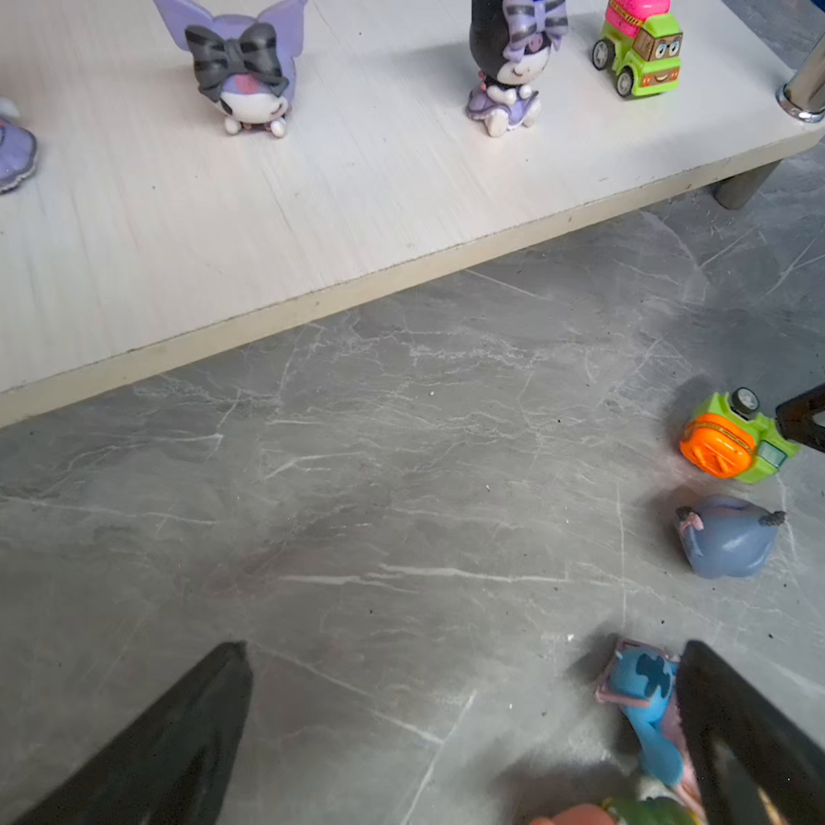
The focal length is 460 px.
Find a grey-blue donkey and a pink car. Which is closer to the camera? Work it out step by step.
Grey-blue donkey: at (728, 535), depth: about 19.5 cm
Pink car: at (642, 47), depth: about 23.5 cm
Comparison: 19.5 < 23.5
Answer: grey-blue donkey
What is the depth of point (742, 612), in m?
0.218
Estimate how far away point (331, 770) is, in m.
0.169
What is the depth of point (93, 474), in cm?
19.5
